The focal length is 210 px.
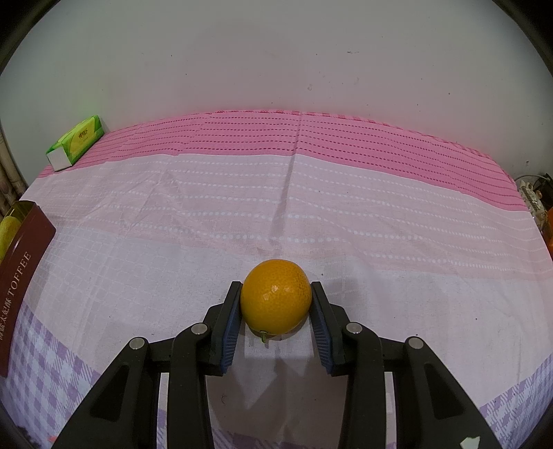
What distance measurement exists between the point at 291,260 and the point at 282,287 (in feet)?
0.147

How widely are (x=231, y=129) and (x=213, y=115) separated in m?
0.074

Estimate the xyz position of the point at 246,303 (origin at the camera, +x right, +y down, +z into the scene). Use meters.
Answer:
(-0.013, 0.033, 0.096)

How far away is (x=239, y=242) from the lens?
0.491 feet

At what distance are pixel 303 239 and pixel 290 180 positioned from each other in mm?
70

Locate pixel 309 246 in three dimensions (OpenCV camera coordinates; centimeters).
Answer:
(2.4, 0.8, 14.6)

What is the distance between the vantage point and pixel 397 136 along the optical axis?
0.268 meters

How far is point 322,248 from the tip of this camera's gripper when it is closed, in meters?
0.044

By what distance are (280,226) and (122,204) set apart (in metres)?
0.170

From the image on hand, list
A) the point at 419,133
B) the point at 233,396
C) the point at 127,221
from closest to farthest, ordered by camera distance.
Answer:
1. the point at 233,396
2. the point at 127,221
3. the point at 419,133

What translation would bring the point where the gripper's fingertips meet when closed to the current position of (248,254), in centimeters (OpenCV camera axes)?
(-1.9, -2.3, 1.4)

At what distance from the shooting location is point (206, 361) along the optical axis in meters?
0.063

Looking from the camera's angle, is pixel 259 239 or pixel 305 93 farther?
pixel 305 93

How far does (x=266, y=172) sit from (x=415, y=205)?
154 mm

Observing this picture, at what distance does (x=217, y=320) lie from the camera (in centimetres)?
8.2

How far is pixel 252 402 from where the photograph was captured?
8.5cm

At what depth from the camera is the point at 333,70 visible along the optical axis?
0.818 ft

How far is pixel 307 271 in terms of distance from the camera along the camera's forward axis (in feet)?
0.435

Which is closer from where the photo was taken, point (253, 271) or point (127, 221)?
point (253, 271)

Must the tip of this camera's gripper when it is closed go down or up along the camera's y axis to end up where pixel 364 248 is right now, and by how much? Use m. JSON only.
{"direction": "up", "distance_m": 0.026}

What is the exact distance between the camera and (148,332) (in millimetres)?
106

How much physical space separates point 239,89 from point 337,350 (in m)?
0.371

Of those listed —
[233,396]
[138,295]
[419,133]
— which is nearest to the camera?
[233,396]

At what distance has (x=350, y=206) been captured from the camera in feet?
0.569

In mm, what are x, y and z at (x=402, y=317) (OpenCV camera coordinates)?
(82, 53, 111)

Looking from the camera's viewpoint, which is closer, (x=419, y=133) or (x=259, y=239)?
(x=259, y=239)

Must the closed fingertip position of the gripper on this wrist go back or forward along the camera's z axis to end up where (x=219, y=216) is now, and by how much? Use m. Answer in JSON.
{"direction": "forward", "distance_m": 0.038}
